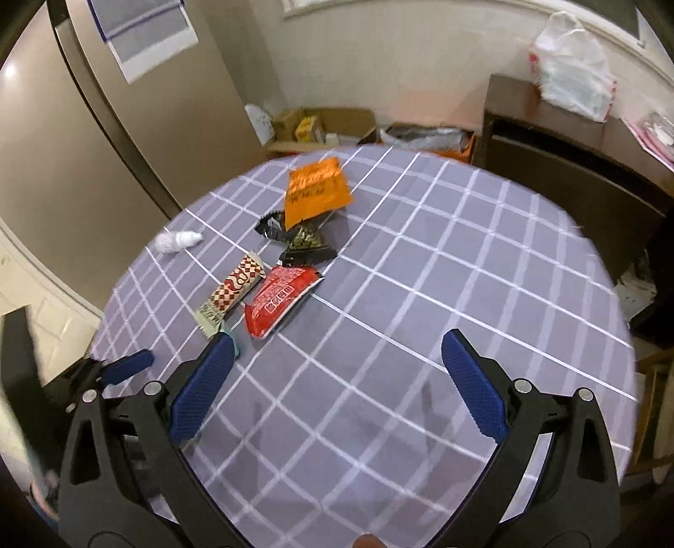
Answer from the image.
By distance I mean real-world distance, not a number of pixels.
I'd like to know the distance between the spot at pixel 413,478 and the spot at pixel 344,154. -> 12.2 inches
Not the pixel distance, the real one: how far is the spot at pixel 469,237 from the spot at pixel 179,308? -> 10.4 inches
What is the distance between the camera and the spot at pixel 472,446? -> 4.2 inches
